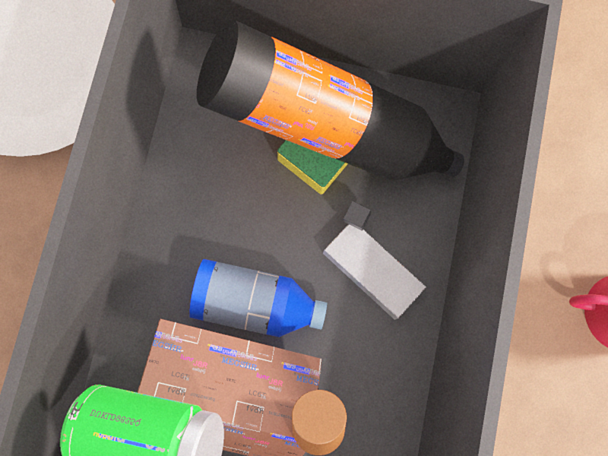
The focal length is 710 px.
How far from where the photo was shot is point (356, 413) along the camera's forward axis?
0.789 meters

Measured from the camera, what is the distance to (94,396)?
585 millimetres

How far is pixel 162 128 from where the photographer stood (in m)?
0.842

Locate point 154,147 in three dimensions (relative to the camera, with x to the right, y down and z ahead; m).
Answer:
(-0.177, -0.096, 0.837)

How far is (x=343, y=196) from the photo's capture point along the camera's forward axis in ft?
2.744

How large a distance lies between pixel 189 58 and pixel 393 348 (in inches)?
16.65

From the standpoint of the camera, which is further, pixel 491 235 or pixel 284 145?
pixel 284 145

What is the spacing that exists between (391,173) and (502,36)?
7.11 inches

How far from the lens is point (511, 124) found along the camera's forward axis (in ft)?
2.293

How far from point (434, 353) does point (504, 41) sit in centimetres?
35.0

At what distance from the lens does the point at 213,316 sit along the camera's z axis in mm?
751

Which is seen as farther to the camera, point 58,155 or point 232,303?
point 58,155

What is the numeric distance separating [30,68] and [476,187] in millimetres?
543

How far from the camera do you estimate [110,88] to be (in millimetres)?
639

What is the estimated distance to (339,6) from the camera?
0.741 metres

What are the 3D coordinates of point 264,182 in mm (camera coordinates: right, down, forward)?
(-46, -54, 835)

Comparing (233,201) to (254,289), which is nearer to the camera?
(254,289)
